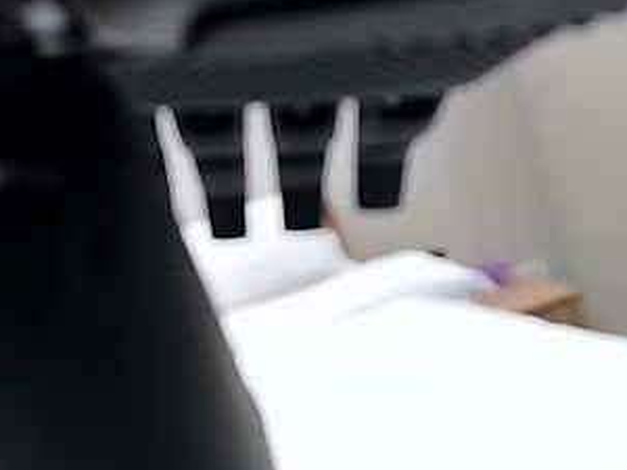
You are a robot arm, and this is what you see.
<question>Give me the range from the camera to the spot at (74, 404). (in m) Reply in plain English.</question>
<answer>The camera's distance to the spot at (74, 404) comes out to 0.064 meters.</answer>
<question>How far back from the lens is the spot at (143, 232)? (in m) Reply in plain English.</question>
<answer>Along the camera's viewing axis, the spot at (143, 232) is 0.063 meters out.</answer>
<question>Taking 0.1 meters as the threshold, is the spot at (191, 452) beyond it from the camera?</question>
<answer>No</answer>
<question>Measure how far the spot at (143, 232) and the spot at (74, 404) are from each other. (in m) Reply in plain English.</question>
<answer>The straight-line distance between the spot at (143, 232) and the spot at (74, 404) is 0.019 meters.</answer>
